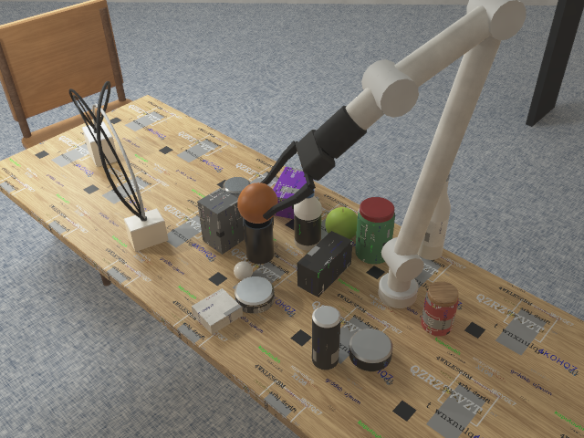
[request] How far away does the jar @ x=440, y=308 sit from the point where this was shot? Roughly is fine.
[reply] 120 cm
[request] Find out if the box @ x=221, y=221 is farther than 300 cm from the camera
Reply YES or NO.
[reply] NO
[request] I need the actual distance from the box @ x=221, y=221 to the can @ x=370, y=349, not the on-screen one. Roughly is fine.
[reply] 45 cm
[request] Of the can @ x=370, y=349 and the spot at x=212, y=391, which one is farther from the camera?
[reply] the spot at x=212, y=391
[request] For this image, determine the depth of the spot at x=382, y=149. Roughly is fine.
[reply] 291 cm
